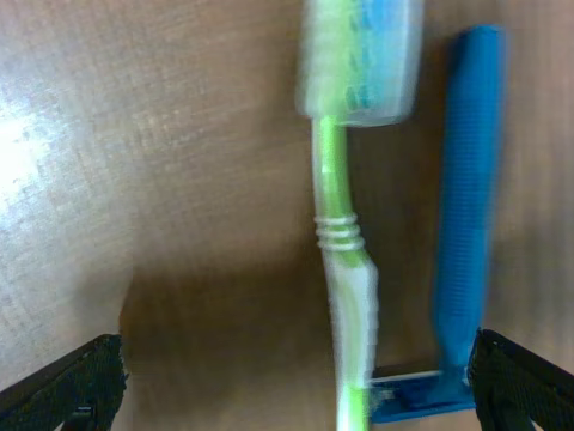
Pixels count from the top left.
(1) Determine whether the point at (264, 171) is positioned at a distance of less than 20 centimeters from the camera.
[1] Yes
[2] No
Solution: [1]
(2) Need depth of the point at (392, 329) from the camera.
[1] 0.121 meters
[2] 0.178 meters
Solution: [1]
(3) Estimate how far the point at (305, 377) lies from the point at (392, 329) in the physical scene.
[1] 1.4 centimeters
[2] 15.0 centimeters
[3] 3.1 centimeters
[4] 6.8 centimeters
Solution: [3]
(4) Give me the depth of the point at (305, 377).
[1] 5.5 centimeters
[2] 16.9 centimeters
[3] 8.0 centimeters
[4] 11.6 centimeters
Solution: [4]
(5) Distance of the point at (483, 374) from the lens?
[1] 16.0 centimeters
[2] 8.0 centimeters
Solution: [2]
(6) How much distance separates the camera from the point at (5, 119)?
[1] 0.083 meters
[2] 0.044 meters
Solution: [1]
